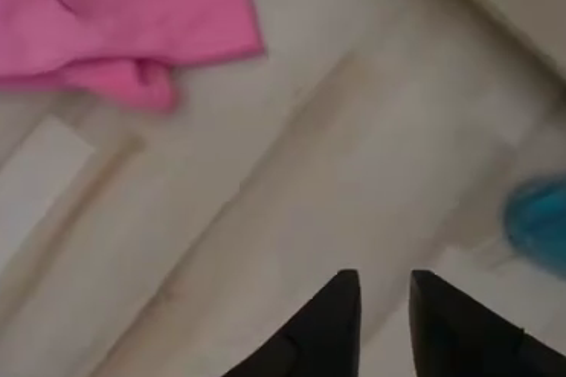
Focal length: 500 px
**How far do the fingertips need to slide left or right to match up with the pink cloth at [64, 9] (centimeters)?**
With respect to the gripper tips, the lateral displacement of the pink cloth at [64, 9] is 18.2 centimeters to the left.

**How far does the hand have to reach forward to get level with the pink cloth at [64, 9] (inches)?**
The approach-axis offset between the TCP and the pink cloth at [64, 9] is 9.1 inches.

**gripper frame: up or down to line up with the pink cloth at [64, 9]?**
In the end effector's frame, the vertical direction toward the pink cloth at [64, 9] is up.

